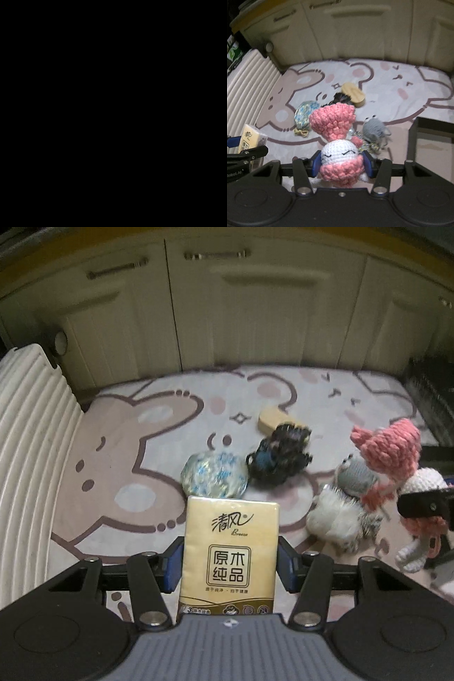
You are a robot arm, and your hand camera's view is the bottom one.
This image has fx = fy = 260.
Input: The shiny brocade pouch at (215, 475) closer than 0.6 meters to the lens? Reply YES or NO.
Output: YES
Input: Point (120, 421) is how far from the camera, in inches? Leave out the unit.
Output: 17.9
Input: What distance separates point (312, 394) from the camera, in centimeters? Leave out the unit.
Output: 49.0
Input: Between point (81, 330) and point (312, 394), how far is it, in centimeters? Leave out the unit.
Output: 47.1
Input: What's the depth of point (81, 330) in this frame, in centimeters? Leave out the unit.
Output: 40.5
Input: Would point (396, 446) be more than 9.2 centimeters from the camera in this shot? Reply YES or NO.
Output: YES
